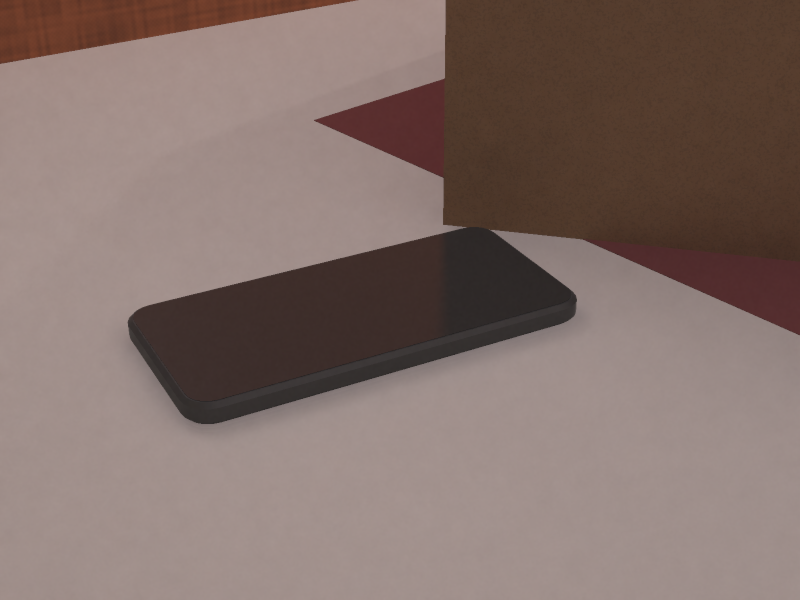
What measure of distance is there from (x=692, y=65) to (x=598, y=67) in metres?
0.034

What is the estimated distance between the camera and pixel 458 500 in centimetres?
36.6

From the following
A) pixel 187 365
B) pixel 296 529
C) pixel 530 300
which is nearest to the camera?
pixel 296 529

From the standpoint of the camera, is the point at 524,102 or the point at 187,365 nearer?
the point at 187,365

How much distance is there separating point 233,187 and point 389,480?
21.6cm

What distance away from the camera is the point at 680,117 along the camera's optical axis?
47.5cm

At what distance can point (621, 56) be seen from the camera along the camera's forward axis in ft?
1.540

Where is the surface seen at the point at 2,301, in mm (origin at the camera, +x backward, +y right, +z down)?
(-468, -143, 1)

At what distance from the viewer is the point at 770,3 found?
0.447 metres

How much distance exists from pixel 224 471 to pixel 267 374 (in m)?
0.041

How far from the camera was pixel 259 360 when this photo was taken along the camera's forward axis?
1.366 feet

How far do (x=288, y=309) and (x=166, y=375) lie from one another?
54mm

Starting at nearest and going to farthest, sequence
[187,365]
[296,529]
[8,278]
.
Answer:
1. [296,529]
2. [187,365]
3. [8,278]

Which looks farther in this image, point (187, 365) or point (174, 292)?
point (174, 292)

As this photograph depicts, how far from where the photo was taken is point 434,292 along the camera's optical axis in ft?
1.492

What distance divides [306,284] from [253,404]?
7.1 cm

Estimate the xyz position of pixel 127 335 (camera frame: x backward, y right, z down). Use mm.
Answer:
(-446, -94, 12)

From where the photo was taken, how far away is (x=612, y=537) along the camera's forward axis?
0.352 meters

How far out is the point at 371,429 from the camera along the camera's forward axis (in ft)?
1.302

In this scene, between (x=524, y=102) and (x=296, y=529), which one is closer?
(x=296, y=529)

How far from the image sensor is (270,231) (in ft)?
1.693

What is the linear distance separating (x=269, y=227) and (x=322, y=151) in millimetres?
79

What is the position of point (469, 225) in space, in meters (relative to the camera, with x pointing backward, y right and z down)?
(-0.518, 0.028, -0.030)
